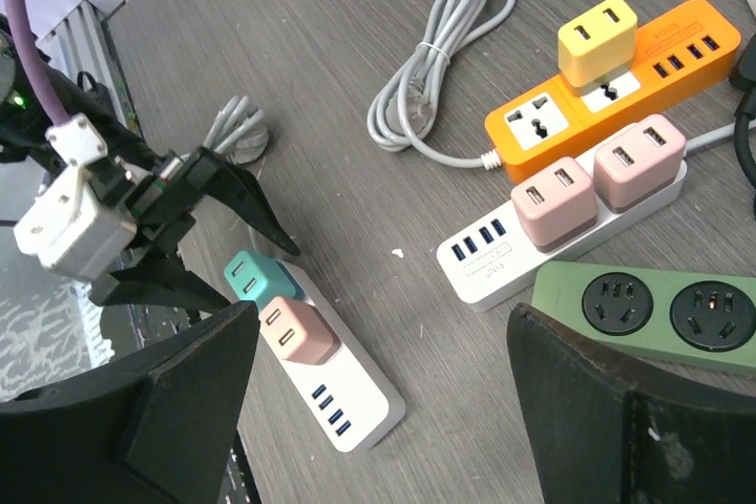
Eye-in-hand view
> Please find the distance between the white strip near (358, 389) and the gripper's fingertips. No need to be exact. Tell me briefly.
The distance from the fingertips to the white strip near (358, 389) is 7 inches.
